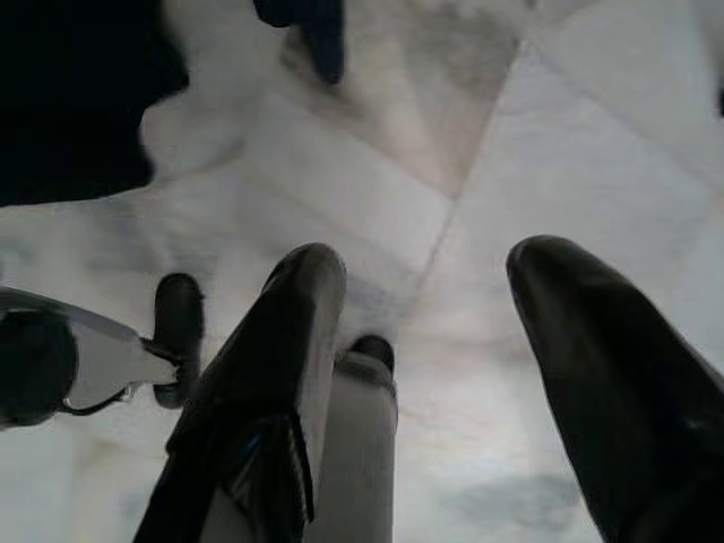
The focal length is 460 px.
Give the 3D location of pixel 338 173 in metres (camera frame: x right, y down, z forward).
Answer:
(-0.032, -0.129, 0.620)

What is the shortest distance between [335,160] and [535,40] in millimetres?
318

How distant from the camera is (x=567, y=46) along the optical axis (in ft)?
2.01

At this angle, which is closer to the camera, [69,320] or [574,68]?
[69,320]

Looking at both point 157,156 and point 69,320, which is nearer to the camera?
point 69,320

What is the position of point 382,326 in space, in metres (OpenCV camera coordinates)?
(0.029, 0.081, 0.633)

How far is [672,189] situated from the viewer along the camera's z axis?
620mm

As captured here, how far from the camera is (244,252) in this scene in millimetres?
626

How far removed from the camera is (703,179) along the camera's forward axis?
61.9cm

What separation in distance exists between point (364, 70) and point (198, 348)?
44.3cm

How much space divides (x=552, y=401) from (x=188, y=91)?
650 mm

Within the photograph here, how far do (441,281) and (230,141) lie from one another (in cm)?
34.6

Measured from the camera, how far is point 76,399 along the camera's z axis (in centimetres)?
37.6

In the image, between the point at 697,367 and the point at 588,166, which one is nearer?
the point at 697,367

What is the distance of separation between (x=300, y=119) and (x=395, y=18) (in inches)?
7.40

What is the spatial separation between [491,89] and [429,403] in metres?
0.44

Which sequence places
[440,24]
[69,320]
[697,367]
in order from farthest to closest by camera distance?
[440,24] > [69,320] > [697,367]

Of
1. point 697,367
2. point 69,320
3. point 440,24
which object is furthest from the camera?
point 440,24

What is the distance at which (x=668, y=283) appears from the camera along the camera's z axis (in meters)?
0.63

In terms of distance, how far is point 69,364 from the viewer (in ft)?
1.18

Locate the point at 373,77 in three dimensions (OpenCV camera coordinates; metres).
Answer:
(0.016, -0.260, 0.615)

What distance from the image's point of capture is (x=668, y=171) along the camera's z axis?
61.9cm

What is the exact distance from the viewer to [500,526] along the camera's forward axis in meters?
0.64
